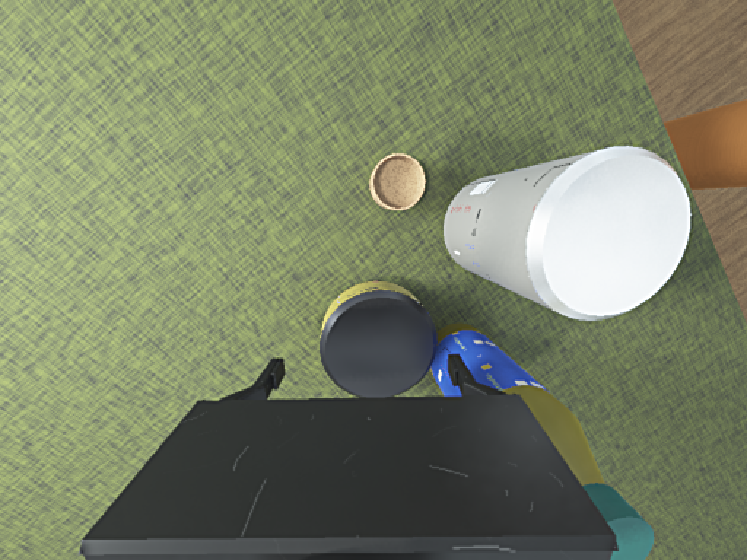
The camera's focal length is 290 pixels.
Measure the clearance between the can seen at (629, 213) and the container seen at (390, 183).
26 mm

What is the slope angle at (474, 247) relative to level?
90°

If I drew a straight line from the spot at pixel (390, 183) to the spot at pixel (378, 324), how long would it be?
101 mm

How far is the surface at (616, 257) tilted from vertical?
90°

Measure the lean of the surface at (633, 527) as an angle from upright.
89°

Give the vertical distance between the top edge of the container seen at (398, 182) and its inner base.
14 mm

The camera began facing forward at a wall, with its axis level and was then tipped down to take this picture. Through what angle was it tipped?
75°

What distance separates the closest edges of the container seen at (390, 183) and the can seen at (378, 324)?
54 mm

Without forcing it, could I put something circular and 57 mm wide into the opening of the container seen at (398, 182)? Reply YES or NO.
NO

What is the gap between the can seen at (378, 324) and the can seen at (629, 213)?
42 mm

